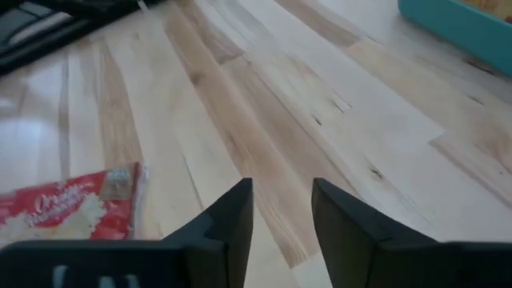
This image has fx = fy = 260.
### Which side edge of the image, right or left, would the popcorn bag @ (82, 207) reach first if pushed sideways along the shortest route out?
Left

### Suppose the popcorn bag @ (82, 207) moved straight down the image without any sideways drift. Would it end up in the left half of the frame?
Yes

